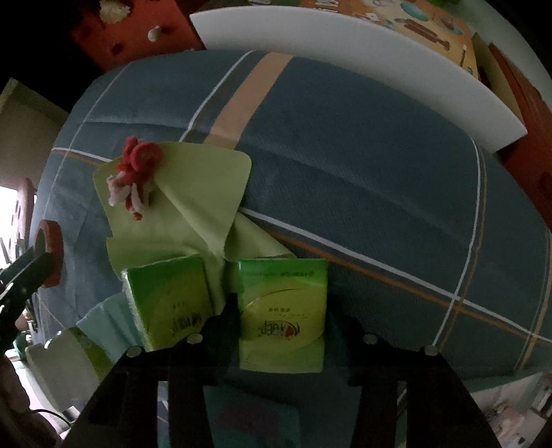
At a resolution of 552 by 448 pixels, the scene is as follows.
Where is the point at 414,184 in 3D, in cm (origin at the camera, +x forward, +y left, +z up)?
(12.2, -9.4, 4.1)

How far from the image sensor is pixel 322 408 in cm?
11.9

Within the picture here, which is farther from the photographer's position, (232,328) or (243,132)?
(243,132)

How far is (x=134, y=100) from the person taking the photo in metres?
0.146

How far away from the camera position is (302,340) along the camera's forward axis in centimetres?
10.0

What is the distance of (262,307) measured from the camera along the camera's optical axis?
101mm

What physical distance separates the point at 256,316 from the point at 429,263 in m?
0.117

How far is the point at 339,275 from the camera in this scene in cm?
12.3

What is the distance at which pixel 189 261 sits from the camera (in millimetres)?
110

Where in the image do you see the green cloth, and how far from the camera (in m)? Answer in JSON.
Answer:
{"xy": [193, 193], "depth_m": 0.125}

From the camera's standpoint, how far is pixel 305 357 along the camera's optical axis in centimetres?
9.9

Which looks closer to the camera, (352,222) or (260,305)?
(260,305)

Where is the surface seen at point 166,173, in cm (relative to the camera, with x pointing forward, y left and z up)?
(12.6, 7.7, 4.8)

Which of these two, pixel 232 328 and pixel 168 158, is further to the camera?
pixel 168 158

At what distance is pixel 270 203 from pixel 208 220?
39 mm

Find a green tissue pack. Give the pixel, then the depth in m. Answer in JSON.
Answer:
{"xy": [283, 314], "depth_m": 0.101}

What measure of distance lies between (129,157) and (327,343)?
0.166 metres

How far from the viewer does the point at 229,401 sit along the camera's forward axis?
11.0cm

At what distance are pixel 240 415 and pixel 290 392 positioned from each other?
1.57 inches
